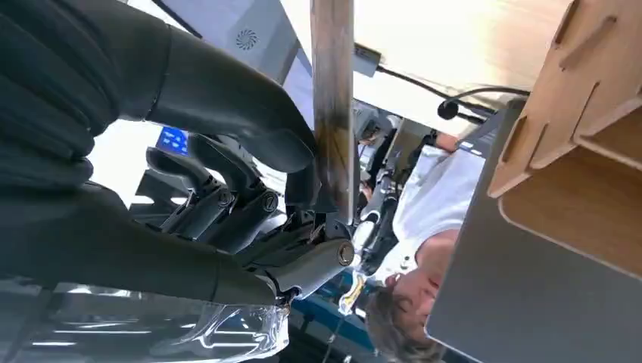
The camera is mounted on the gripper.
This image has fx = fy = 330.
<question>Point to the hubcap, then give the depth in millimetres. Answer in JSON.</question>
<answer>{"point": null, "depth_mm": null}</answer>
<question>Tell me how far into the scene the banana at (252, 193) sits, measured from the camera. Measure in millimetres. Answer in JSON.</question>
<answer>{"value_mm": null}</answer>
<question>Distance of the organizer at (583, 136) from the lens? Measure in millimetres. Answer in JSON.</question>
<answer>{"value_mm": 109}</answer>
